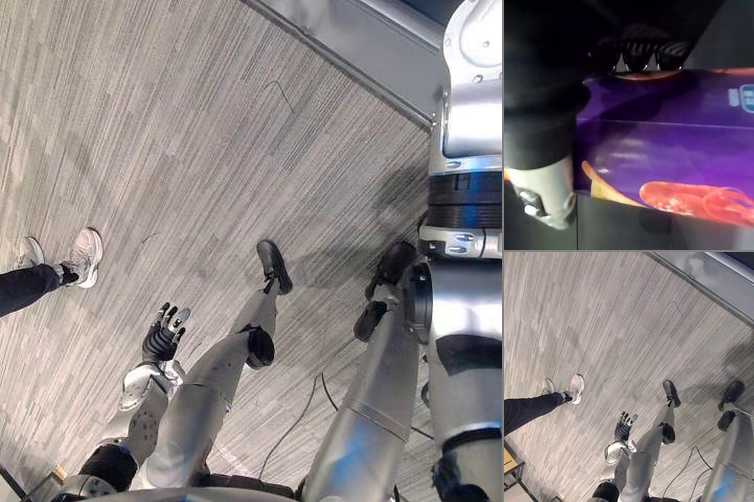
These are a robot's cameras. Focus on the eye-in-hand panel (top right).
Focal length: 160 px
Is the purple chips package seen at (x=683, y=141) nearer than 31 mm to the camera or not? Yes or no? No.
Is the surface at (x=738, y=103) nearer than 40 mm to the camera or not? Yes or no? No.
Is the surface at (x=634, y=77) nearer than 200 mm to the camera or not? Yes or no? Yes.
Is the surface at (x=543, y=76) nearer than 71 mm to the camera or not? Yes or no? Yes.
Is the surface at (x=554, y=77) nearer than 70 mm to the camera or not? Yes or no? Yes.
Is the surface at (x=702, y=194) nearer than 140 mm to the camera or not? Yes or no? Yes.
